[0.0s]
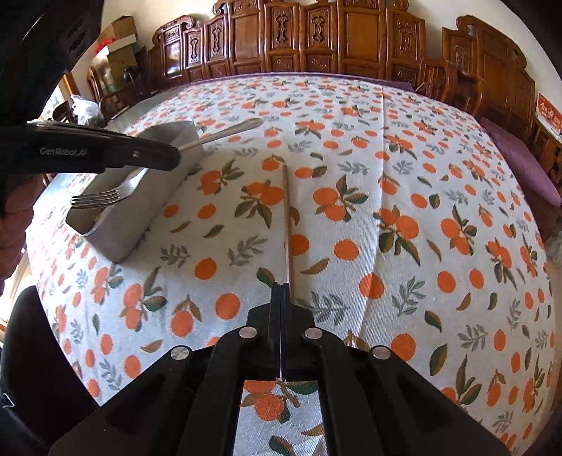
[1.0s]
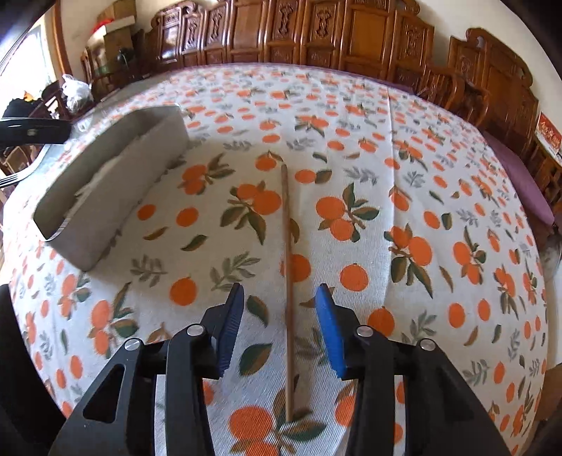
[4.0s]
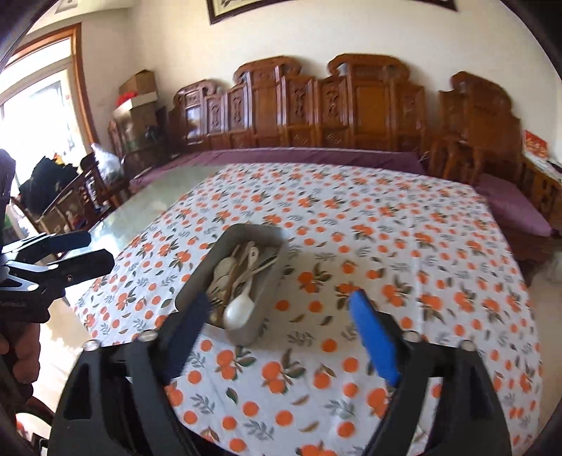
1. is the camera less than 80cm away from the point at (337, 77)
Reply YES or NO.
NO
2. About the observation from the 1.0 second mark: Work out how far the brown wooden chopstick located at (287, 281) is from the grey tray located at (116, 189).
Around 16.6cm.
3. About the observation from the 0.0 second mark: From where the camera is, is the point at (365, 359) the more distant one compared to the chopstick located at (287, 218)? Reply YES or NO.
NO
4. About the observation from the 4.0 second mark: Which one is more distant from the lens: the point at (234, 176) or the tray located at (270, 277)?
The point at (234, 176) is further.
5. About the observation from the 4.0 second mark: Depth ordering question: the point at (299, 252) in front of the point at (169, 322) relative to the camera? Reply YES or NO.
NO
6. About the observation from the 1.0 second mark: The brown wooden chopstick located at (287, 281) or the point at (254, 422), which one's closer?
The point at (254, 422), it seems.
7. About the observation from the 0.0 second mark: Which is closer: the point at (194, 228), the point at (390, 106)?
The point at (194, 228) is the nearer one.
